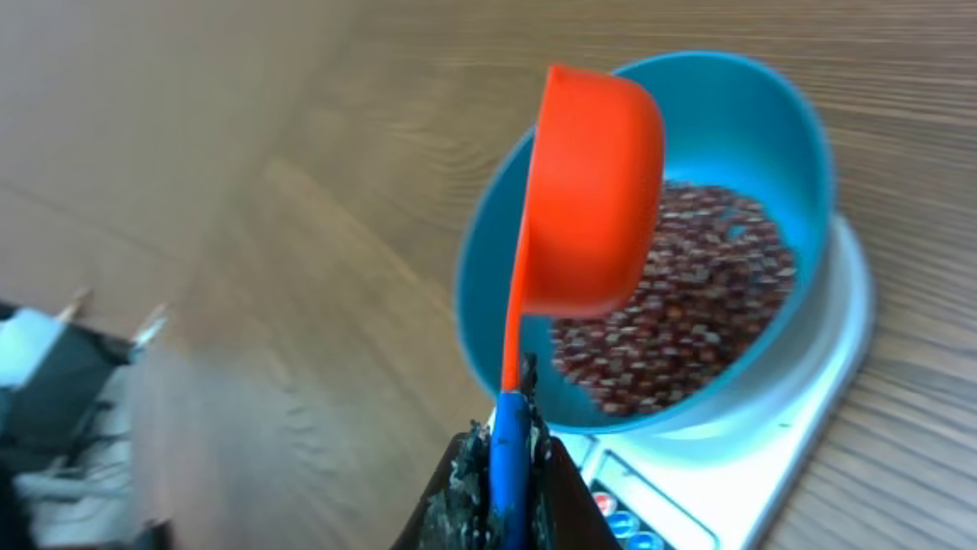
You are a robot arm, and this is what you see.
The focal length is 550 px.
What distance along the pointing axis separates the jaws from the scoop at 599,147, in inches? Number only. 2.1
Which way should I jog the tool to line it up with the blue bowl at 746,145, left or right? right
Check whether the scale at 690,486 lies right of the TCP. Yep.
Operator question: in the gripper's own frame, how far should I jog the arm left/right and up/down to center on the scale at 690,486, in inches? 2.8 to the right; 4.6 down
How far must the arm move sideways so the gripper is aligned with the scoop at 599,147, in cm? 1.7 to the right
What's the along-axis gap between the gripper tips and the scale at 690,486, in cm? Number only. 10.6
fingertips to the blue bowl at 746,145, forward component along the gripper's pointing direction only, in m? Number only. 0.180
